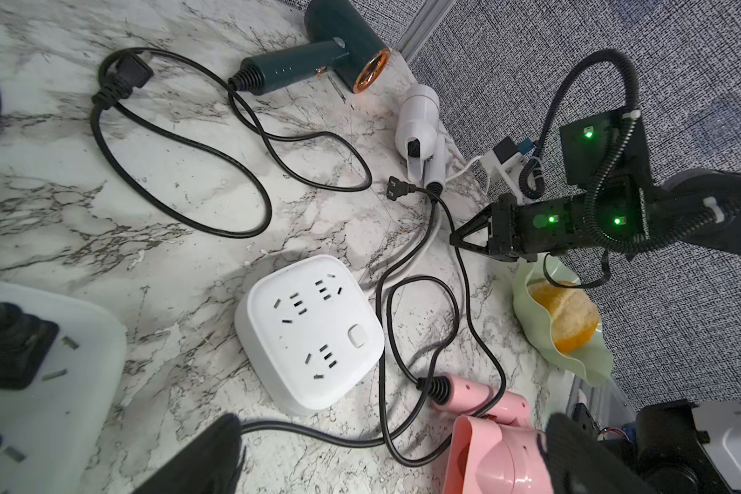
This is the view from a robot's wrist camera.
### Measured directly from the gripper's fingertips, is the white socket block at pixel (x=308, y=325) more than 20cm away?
no

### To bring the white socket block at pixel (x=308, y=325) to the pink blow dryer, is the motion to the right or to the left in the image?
right

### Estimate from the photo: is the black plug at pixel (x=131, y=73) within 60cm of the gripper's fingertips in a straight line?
yes

